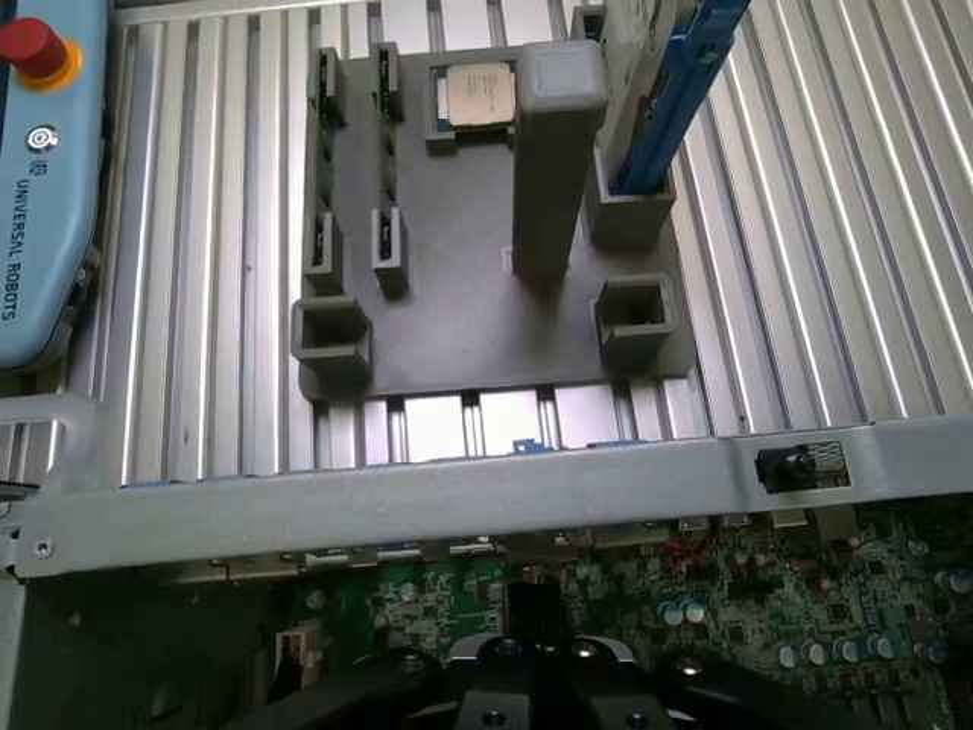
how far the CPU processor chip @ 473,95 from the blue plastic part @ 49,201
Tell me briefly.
They're about 23.7 cm apart.
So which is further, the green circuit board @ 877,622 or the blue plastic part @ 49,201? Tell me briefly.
The blue plastic part, it's more distant.
